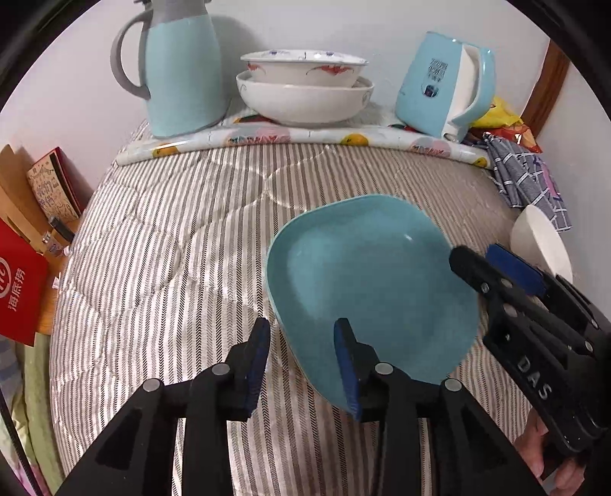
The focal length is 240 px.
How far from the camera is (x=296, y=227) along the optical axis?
16.3 cm

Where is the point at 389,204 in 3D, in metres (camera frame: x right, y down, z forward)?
(0.067, -0.036, 0.179)

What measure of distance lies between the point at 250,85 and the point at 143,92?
0.508 feet

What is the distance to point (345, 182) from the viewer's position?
0.816ft

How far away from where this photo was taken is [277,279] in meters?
0.149

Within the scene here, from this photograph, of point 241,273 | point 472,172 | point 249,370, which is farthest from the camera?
point 472,172

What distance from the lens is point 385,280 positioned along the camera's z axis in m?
0.172

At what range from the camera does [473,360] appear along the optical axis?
152mm

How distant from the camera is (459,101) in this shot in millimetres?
254

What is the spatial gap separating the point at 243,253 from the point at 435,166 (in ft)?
0.958

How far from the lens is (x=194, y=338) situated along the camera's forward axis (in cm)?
15.1

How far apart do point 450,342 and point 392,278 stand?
6.8 cm

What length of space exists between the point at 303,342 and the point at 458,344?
11.1cm

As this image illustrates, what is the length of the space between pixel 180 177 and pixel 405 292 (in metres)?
0.259

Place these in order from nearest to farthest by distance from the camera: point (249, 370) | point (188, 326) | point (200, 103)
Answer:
point (249, 370) < point (188, 326) < point (200, 103)

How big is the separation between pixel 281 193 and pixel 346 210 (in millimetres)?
83

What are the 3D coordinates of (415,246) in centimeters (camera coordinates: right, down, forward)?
(9.1, -0.3, 18.0)

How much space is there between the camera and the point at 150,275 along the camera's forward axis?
173 millimetres

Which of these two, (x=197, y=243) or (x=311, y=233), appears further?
(x=197, y=243)

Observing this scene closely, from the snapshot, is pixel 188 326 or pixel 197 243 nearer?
pixel 188 326

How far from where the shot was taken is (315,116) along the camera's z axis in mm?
256

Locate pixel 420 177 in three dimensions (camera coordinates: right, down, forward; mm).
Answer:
(150, -94, 274)
